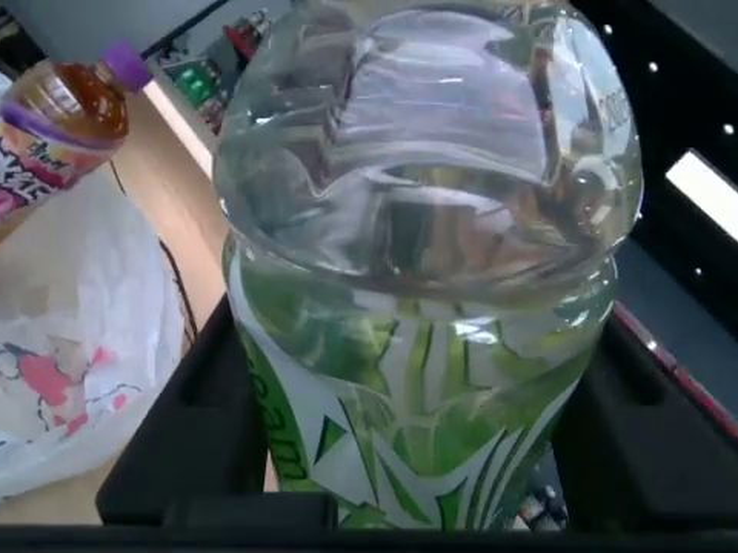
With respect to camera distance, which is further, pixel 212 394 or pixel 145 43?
pixel 145 43

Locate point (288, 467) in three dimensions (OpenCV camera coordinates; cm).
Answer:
(-1.5, 3.5, 9.2)

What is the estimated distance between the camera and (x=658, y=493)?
0.06m

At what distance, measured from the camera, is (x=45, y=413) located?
0.37 metres

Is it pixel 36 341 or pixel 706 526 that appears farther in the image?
pixel 36 341

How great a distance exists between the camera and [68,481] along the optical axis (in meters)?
0.34

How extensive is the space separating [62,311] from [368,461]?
436 millimetres

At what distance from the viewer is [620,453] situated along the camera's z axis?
71 mm

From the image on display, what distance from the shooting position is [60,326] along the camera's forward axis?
1.403ft

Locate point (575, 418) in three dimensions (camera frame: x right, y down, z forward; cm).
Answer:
(3.6, 2.5, 8.7)

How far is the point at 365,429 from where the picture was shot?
0.261 ft

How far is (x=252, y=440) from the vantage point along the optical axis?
0.08 meters

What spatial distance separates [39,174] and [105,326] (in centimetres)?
15.7

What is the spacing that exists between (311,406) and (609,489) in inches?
1.84

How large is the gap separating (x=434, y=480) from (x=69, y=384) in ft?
1.33

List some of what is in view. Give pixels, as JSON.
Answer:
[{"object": "clear bottle", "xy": [420, 292]}]

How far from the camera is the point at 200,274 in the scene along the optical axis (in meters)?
0.68

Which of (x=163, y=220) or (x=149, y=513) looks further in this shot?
(x=163, y=220)
